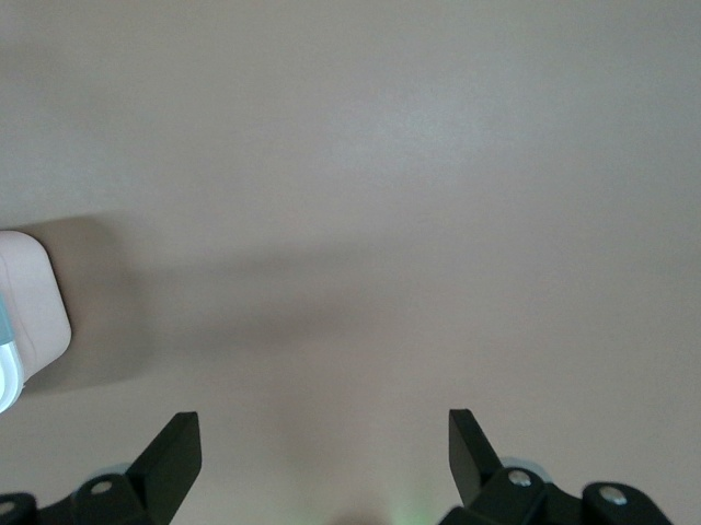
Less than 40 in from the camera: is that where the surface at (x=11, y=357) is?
Yes
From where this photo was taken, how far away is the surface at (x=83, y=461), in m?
0.681 m
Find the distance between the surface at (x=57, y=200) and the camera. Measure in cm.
60.1 cm
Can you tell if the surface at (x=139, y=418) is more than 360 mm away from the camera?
Yes
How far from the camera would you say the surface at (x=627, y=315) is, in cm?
61.2 cm
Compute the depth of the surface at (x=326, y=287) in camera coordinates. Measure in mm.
616 mm
